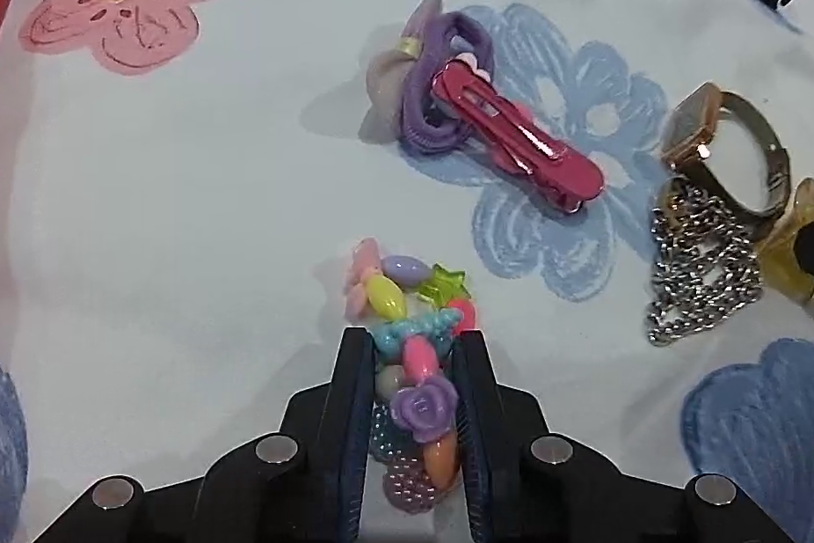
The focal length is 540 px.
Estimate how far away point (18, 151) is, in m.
0.130
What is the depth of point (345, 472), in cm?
7.8
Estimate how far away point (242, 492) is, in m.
0.068
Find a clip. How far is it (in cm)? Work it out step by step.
Pixel: (565, 176)
Endpoints: (435, 78), (590, 199)
Size in pixels = sqrt((590 - 435)^2 + (199 - 78)^2) = 197 px
Physical size ≈ 5.7 cm
Distance = focal length * physical size / size in pixels = 540 * 5.7 / 197 = 15.6 cm
